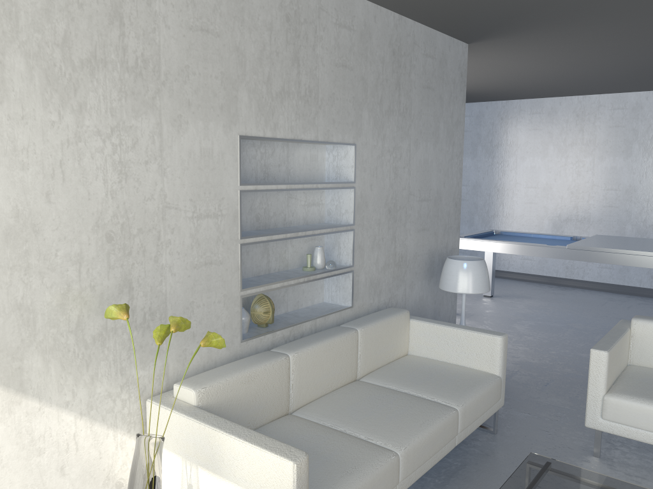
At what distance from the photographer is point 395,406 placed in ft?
9.02

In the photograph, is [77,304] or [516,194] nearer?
[77,304]

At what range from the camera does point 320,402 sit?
2805mm

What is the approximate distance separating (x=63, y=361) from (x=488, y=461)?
2159 millimetres

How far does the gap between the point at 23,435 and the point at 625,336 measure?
3.11 m

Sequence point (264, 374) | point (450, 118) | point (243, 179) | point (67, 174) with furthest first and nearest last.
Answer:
point (450, 118) → point (243, 179) → point (264, 374) → point (67, 174)

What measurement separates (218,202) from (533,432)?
7.49ft

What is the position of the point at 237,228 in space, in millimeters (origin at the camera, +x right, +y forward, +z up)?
(-415, 2640, 76)

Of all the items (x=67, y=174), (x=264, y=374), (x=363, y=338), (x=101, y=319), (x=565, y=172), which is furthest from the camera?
(x=565, y=172)

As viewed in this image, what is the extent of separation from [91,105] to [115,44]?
251 mm

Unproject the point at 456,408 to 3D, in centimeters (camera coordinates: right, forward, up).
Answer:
(64, 280, -81)

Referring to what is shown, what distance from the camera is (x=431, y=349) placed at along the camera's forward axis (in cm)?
349

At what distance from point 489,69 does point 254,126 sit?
3.59 metres

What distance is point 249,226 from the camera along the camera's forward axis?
3000mm

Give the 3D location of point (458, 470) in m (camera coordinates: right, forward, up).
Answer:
(0.68, 2.89, -1.16)

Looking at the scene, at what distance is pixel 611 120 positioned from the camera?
23.1 ft

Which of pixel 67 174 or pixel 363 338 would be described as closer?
pixel 67 174

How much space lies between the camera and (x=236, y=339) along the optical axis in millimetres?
2704

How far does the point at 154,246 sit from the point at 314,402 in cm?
113

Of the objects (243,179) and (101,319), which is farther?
(243,179)

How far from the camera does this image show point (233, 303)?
8.74ft

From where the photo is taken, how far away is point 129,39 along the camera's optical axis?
2120 mm

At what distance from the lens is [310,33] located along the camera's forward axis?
292 centimetres
